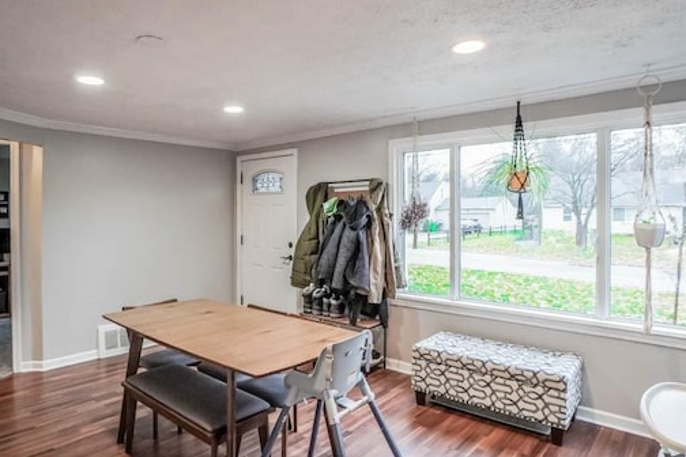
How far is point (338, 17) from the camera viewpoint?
77.4 inches

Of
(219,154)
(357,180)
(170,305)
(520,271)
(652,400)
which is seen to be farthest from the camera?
(219,154)

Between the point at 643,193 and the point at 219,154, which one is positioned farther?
the point at 219,154

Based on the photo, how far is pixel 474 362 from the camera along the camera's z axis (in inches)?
121

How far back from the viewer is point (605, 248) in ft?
10.3

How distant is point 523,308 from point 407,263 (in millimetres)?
1046

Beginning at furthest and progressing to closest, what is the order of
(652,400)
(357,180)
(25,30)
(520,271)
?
(357,180), (520,271), (25,30), (652,400)

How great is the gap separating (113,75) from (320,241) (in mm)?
2294

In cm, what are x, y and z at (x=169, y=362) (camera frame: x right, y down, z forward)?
(-111, 85, 273)

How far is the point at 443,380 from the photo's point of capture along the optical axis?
3.20 m

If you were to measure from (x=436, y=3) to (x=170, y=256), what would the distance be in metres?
3.87

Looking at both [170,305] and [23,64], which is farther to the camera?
[170,305]

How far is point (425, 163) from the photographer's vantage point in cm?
399

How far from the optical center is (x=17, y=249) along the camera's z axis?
3785 mm

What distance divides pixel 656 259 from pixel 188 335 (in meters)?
2.92

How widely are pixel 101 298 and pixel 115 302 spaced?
0.47 ft

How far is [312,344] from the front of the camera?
210 centimetres

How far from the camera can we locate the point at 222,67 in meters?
2.56

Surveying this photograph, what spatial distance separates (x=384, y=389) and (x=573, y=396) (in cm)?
135

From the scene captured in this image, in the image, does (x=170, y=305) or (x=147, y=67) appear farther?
(x=170, y=305)

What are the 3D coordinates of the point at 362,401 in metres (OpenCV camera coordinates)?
(0.09, 0.79, 1.99)

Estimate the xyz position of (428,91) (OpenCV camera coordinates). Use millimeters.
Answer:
(588, -957, 3210)

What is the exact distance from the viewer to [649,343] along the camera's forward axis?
2.93 m
